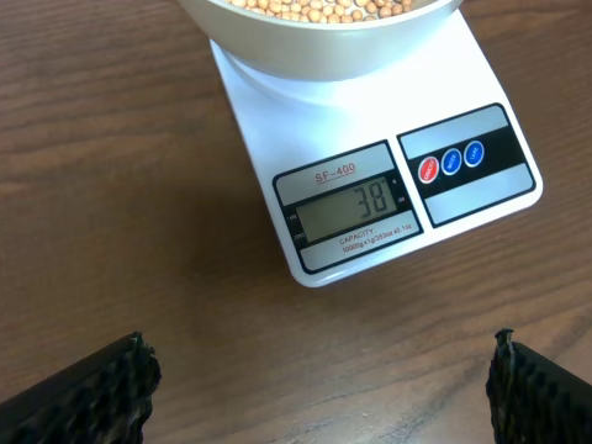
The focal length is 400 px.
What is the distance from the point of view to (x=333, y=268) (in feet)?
0.685

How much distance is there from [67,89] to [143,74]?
0.046 m

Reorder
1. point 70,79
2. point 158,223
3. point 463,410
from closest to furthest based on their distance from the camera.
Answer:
point 463,410, point 158,223, point 70,79

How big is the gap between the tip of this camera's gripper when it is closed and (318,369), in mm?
122

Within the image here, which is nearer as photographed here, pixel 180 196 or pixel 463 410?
pixel 463 410

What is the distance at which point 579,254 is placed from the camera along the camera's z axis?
0.725 feet

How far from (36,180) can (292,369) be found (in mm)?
180

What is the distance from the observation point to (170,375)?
0.688 ft

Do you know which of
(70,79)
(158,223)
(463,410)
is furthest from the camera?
(70,79)

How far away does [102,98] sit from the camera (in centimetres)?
25.1

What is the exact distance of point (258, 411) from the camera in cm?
20.4

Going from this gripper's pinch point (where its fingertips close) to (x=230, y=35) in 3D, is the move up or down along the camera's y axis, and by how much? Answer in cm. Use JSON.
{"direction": "up", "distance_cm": 10.8}

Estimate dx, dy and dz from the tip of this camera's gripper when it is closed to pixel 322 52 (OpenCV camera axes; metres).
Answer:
(0.004, -0.100, 0.061)

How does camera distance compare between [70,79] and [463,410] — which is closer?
[463,410]

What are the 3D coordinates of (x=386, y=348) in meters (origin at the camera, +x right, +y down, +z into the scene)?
(0.049, 0.068, 0.211)

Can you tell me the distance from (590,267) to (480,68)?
0.133 metres

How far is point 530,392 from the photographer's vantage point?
77mm

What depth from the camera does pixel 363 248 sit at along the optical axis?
211 millimetres

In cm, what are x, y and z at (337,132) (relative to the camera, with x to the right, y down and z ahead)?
(2.3, -4.9, 22.0)

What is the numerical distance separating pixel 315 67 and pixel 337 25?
0.027m

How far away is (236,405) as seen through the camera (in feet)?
0.674

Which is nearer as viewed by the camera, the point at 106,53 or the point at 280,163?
the point at 280,163

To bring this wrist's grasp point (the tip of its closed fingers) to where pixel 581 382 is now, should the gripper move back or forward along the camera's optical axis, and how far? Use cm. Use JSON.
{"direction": "back", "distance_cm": 2.7}

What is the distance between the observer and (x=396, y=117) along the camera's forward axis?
22.2cm

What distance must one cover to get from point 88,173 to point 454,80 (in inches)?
8.60

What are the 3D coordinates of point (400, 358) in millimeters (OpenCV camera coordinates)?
(56, 73, 210)
